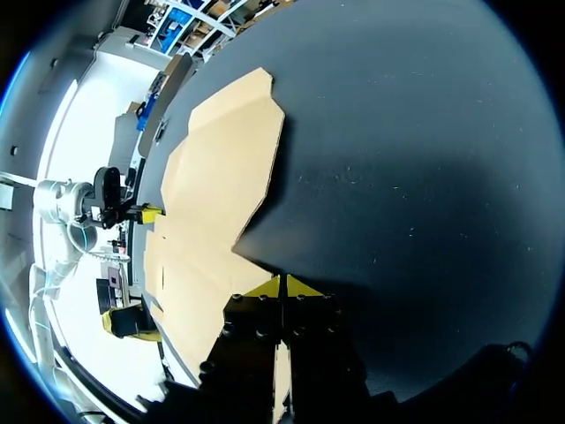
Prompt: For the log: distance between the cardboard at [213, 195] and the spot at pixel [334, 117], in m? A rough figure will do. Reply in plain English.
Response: Approximately 0.13m.

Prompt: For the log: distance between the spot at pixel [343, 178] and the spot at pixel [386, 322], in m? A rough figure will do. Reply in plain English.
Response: Approximately 0.08m.

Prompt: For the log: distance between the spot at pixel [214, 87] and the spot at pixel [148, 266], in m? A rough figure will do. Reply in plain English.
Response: Approximately 0.36m.

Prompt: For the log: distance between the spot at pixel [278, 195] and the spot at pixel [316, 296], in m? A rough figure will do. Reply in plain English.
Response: Approximately 0.07m.

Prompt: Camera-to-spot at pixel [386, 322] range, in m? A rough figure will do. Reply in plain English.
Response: Looks like 0.07m.

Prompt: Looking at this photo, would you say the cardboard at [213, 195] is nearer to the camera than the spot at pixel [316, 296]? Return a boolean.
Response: false

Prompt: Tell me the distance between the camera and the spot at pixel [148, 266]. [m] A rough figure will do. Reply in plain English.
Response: Estimated at 0.29m.

